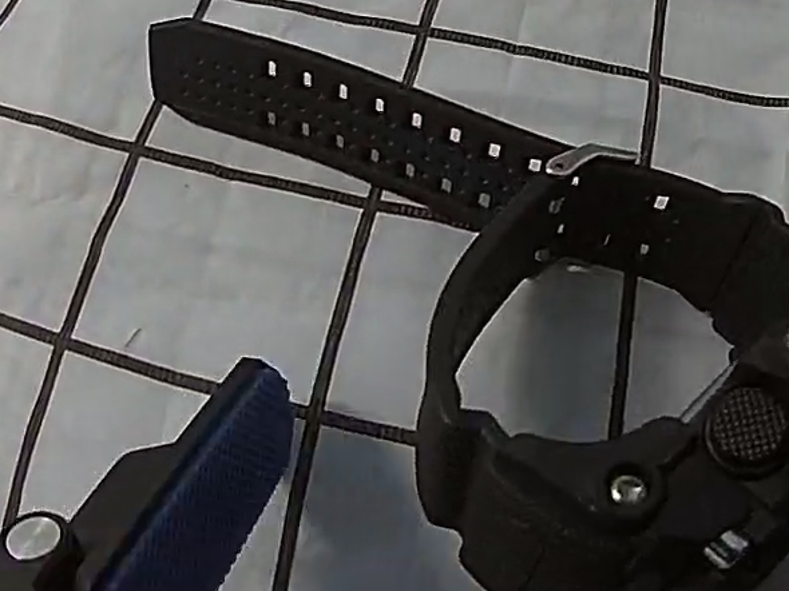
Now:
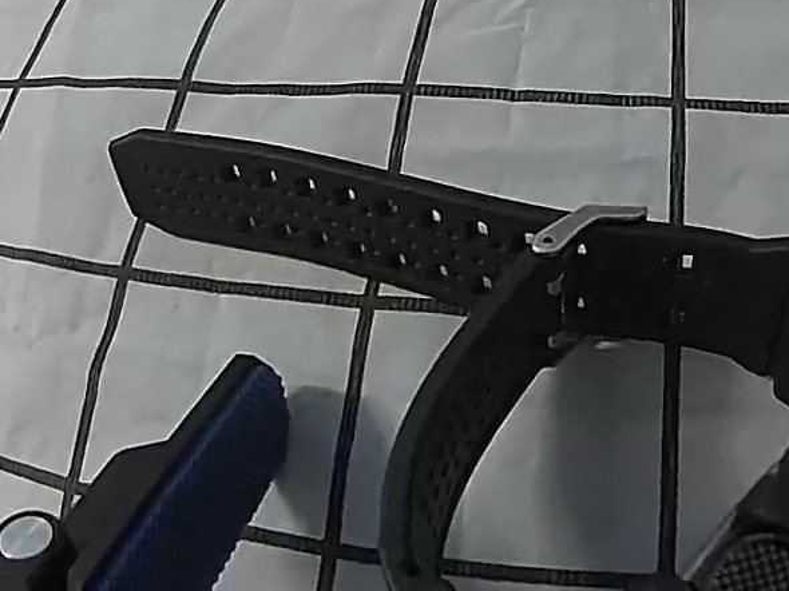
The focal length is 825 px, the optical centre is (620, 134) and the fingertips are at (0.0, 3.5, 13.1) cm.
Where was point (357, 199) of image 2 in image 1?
[384, 110]
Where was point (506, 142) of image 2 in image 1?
[505, 87]
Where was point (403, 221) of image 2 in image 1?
[422, 135]
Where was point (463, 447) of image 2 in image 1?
[468, 326]
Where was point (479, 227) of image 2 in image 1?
[491, 150]
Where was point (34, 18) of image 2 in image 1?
out of view
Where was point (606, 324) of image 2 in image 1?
[579, 249]
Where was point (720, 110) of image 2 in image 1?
[687, 90]
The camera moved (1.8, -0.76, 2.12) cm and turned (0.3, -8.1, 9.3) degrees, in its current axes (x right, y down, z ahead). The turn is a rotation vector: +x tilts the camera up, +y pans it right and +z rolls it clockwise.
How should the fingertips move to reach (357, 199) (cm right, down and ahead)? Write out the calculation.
Match in image 1: (384, 110)
Lens distortion: small
Without the rotation = (384, 110) rotated by (-0.3, 8.1, -9.3) degrees = (505, 143)
Disparity in x = 505 − 357 = 148 px
Pixels from centre = 505 − 620 = -115 px
Depth = (focal length × move right − pixels from centre × move ahead) ÷ disparity = (825 × 1.8 − (-115) × 2.12) ÷ 148 = (1485 − (-243.8)) ÷ 148 = 1728.8 ÷ 148 = 11.7 cm
Right of the camera = (x − centre x) × depth ÷ focal length = (357 − 620) × 11.7 ÷ 825 = -3.7 cm
Down from the camera = (y − centre y) × depth ÷ focal length = (199 − 134) × 11.7 ÷ 825 = 0.9 cm
Offset = (right, down, depth) − fingertips = (-3.7, 0.9, 11.7) − (0.0, 3.5, 13.1) = (-3.7, -2.6, -1.4) cm
Is that point where the fingertips would close? no
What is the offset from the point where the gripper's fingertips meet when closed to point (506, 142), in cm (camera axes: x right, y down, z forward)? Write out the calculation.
Match in image 1: (505, 87)
Lens distortion: small
Without the rotation = (505, 87) rotated by (-0.3, 8.1, -9.3) degrees = (616, 101)
Disparity in x = 616 − 506 = 110 px
Pixels from centre = 616 − 620 = -4 px
Depth = (focal length × move right − pixels from centre × move ahead) ÷ disparity = (825 × 1.8 − (-4) × 2.12) ÷ 110 = (1485 − (-8.48)) ÷ 110 = 1493.48 ÷ 110 = 13.6 cm
Right of the camera = (x − centre x) × depth ÷ focal length = (506 − 620) × 13.6 ÷ 825 = -1.9 cm
Down from the camera = (y − centre y) × depth ÷ focal length = (142 − 134) × 13.6 ÷ 825 = 0.1 cm
Offset = (right, down, depth) − fingertips = (-1.9, 0.1, 13.6) − (0.0, 3.5, 13.1) = (-1.9, -3.4, 0.5) cm
Is that point where the fingertips would close? no
